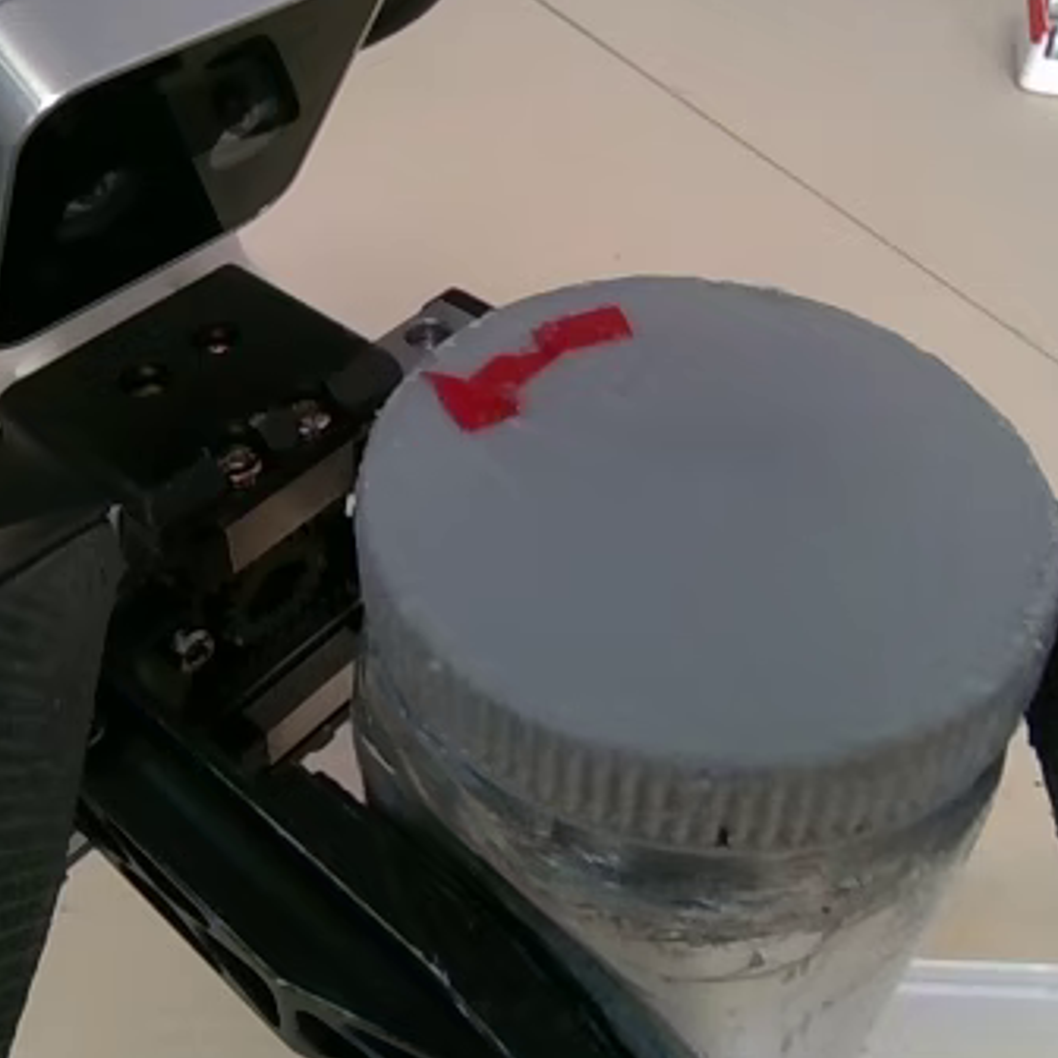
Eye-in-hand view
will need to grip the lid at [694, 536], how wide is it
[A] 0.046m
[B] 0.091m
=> A
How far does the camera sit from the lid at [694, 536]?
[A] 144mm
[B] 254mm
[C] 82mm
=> C
